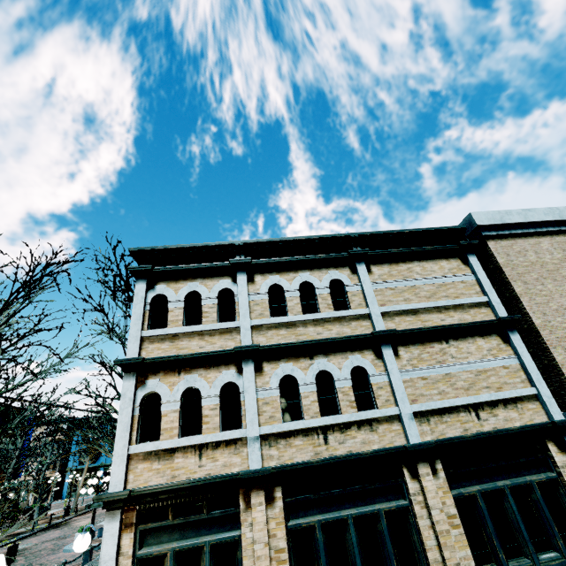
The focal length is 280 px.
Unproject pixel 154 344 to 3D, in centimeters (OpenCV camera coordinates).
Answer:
(-355, 170, 781)

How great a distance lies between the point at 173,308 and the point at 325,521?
6503mm

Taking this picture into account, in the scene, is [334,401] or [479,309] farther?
[479,309]

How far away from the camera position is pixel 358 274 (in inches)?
363

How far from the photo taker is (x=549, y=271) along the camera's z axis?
9.92m

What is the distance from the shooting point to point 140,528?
6.04 metres

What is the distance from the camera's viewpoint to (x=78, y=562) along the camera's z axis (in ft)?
46.4

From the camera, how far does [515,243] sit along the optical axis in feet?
34.3

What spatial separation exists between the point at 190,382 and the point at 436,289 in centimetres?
800

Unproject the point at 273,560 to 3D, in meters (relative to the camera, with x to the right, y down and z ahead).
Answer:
(-0.19, 5.71, 5.83)

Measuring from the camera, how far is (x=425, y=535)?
618 centimetres

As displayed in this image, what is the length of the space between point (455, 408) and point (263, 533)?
18.2ft

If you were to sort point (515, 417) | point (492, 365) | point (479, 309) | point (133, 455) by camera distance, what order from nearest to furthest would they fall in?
point (133, 455) → point (515, 417) → point (492, 365) → point (479, 309)

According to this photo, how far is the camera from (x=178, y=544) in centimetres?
597

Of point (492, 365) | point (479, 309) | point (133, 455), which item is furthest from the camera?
point (479, 309)

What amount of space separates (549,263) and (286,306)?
964cm

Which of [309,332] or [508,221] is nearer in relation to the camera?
[309,332]

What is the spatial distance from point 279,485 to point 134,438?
358 centimetres

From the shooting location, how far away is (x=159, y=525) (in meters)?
6.08

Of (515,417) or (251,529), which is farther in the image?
(515,417)

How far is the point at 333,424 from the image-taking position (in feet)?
23.4

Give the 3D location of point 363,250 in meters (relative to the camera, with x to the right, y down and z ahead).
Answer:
(2.65, -1.07, 9.37)

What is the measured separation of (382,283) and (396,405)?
3.67 m
